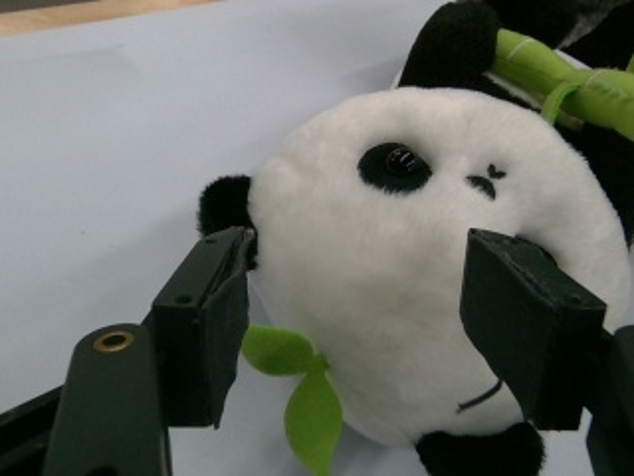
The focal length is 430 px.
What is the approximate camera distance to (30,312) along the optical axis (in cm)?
17.3

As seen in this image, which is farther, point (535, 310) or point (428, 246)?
point (428, 246)

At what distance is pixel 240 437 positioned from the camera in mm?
163

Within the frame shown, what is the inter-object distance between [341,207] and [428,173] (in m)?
0.03

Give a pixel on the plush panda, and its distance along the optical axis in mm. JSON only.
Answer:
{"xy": [424, 298], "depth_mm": 128}

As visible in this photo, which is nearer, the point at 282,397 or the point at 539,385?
the point at 539,385

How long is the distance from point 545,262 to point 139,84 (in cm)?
28.3

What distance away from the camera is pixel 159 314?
7.0 centimetres

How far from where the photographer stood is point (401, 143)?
0.14 m

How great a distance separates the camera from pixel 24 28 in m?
0.33

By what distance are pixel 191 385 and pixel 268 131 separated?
9.26 inches

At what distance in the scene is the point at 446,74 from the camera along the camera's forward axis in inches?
7.37

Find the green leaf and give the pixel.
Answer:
(300, 391)

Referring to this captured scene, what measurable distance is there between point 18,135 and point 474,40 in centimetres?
23.7

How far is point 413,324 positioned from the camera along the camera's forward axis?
13.0 centimetres

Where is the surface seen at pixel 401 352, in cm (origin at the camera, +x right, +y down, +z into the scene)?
(2.6, 3.5, 13.2)

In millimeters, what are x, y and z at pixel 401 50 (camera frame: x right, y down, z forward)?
(83, -183, 418)

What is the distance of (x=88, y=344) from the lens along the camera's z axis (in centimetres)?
6.7

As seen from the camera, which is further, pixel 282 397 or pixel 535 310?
pixel 282 397
